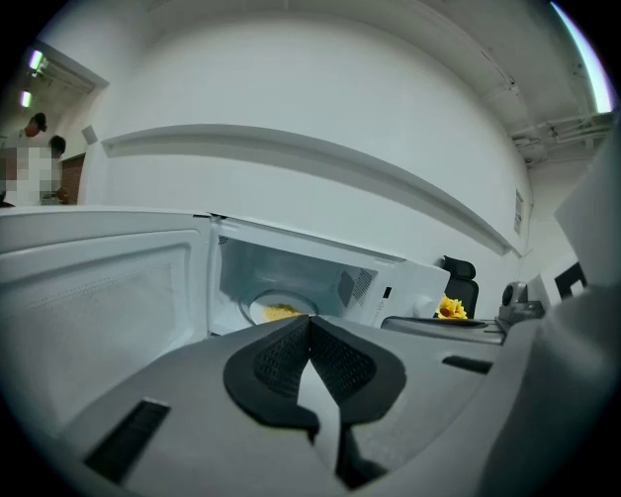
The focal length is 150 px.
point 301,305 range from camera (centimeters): 40.9
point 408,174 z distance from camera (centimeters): 78.7
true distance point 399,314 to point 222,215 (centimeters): 34.0
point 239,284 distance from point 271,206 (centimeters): 61.6
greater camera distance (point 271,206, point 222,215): point 271,206
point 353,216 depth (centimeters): 94.3
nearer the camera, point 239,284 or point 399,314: point 399,314
